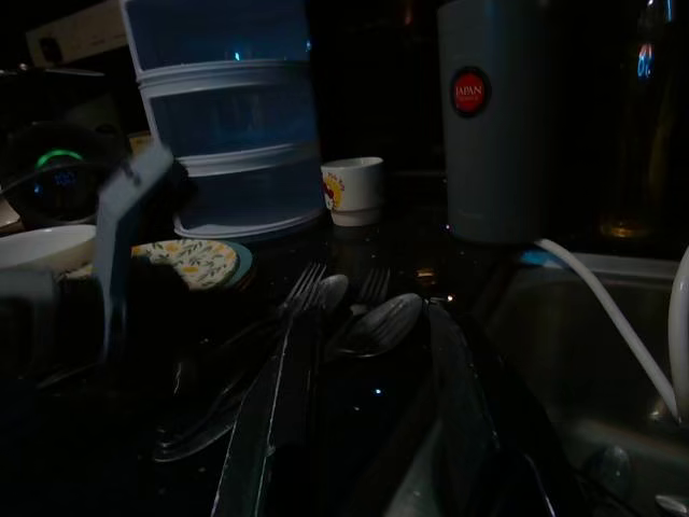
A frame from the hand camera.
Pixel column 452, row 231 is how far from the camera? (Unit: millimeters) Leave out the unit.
514
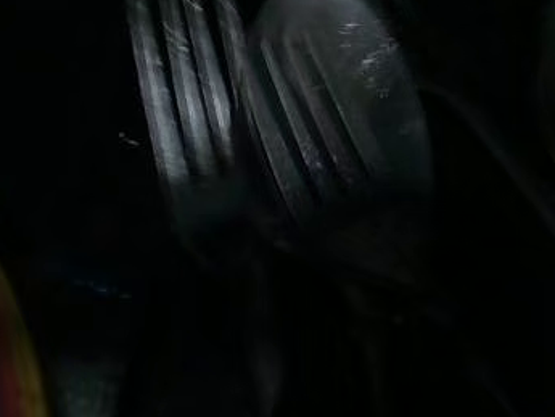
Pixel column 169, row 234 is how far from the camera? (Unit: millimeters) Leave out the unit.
121
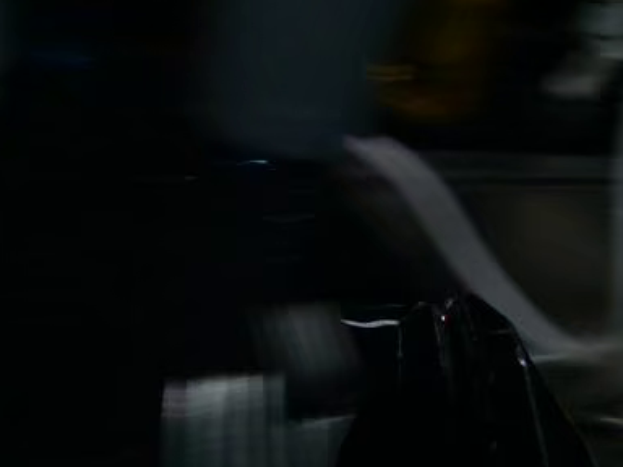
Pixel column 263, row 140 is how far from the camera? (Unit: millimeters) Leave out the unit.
388
